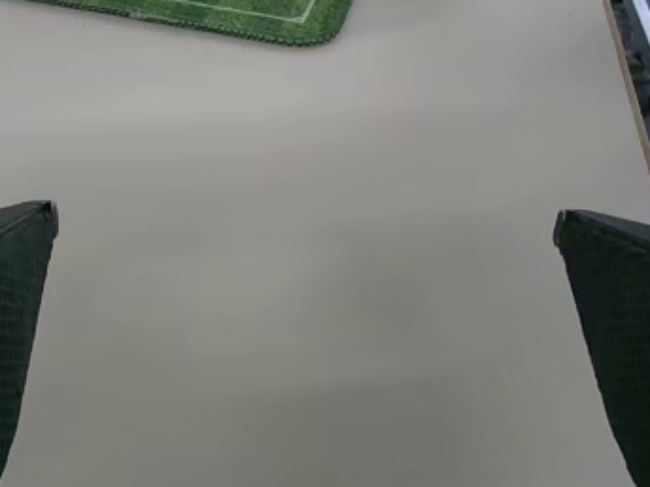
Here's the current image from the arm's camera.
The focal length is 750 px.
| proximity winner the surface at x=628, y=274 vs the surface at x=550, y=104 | the surface at x=628, y=274 |
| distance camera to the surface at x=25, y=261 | 3 inches |
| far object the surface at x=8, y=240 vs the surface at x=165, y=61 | the surface at x=165, y=61 |
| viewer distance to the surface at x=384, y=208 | 7 inches |
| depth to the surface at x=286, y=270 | 6 inches |
